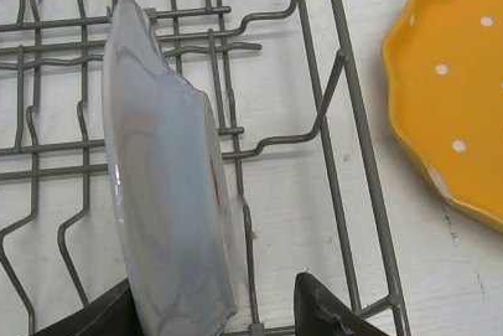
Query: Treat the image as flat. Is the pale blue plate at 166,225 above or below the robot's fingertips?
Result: In the image, the pale blue plate at 166,225 is above the robot's fingertips.
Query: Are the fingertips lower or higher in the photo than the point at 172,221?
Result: In the photo, the fingertips appear lower than the point at 172,221.
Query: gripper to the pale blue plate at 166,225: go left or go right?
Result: With respect to the fingers, the pale blue plate at 166,225 is located on the left.
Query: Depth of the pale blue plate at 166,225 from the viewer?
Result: Looking through the camera, the pale blue plate at 166,225 is about 12.4 centimeters away.
